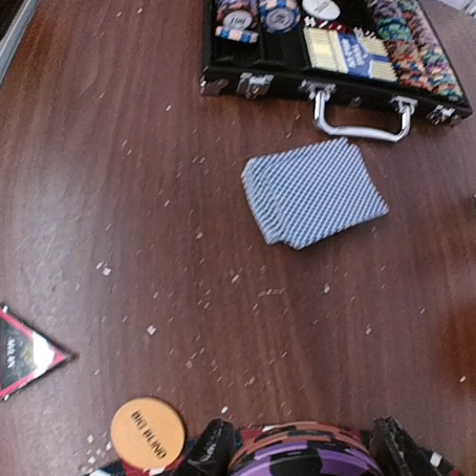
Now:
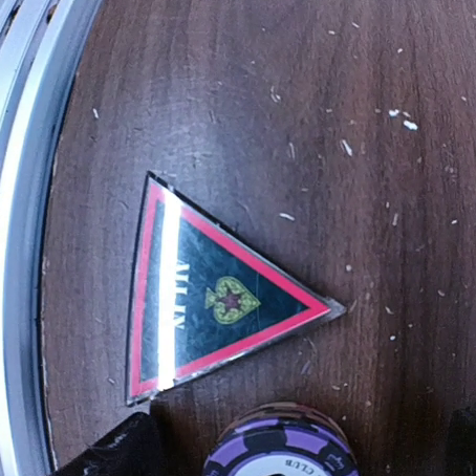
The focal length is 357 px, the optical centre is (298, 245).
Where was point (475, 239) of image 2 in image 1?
[135, 327]
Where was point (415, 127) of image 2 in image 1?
[109, 272]
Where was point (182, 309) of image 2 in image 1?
[12, 359]
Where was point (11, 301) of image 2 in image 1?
out of view
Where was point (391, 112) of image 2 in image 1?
[98, 265]
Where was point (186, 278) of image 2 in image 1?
[13, 345]
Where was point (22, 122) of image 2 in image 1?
out of view
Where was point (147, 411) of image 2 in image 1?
[3, 405]
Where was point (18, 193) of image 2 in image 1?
out of view
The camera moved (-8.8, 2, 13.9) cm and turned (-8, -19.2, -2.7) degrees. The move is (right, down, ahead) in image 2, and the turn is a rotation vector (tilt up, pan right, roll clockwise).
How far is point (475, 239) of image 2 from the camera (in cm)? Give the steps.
Match in image 1: (135, 327)
Lens distortion: too large to triangulate
Depth: about 10.5 cm
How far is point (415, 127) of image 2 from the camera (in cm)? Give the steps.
Match in image 1: (109, 272)
Lens distortion: too large to triangulate
Depth: about 11.0 cm
